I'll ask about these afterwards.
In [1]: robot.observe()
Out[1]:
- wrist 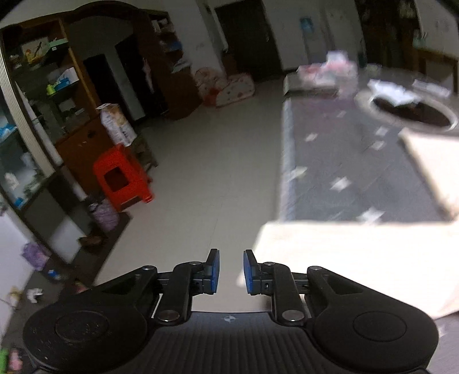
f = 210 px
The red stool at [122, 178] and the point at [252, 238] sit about 1.17 m from each other.
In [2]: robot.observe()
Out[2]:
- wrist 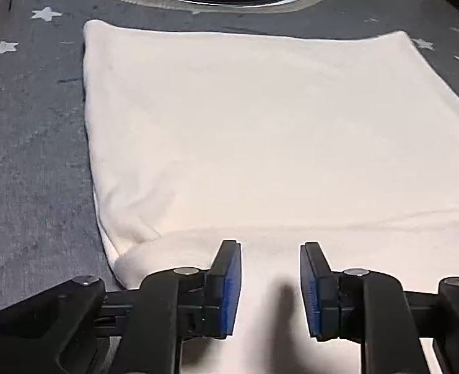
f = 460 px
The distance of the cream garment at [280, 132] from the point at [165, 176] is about 0.08 m.
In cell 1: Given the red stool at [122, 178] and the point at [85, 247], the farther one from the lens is the red stool at [122, 178].
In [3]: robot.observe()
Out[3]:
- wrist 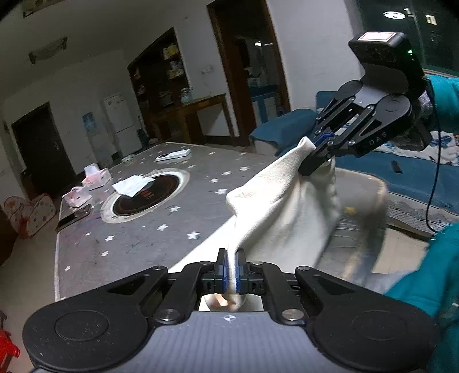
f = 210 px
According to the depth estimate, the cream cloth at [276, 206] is 0.18 m from the camera.
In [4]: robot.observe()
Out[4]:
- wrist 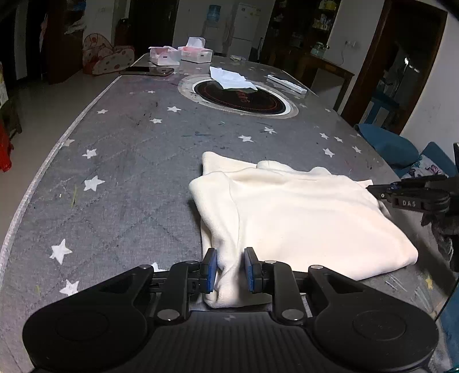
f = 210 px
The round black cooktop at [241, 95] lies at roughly 0.49 m from the camera.
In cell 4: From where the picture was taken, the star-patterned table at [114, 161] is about 0.24 m away.
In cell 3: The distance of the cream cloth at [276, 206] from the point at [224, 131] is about 2.99 m.
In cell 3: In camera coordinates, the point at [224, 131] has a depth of 2.99 m.
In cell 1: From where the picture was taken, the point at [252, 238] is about 1.10 m away.
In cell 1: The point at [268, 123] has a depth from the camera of 2.18 m.
